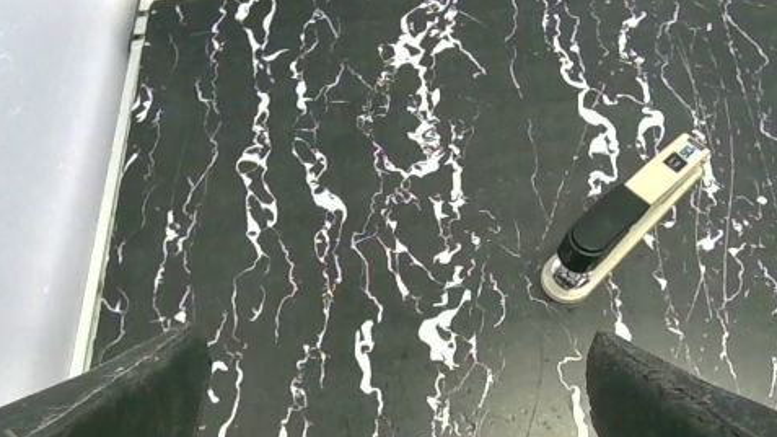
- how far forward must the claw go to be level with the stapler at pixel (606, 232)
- The stapler at pixel (606, 232) is 19.1 cm ahead.
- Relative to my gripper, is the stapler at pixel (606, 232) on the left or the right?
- From what I can see, right.
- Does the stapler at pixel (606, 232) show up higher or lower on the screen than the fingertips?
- The stapler at pixel (606, 232) is higher in the photo.
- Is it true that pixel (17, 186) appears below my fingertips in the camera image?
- No.
